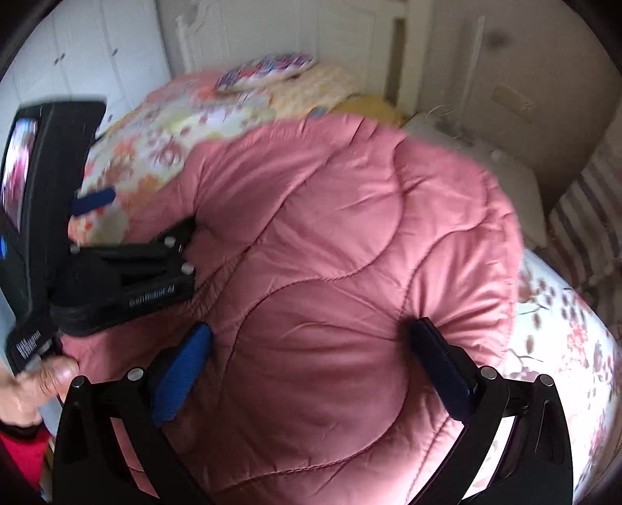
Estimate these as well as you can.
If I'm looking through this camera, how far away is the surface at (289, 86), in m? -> Around 0.65 m.
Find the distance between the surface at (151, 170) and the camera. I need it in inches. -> 11 in or so.
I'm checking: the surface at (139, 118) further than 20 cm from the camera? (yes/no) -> Yes
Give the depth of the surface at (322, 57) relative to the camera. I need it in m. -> The depth is 0.76 m.
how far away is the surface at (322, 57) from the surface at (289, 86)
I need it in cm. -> 33 cm
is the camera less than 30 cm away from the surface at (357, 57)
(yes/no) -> No
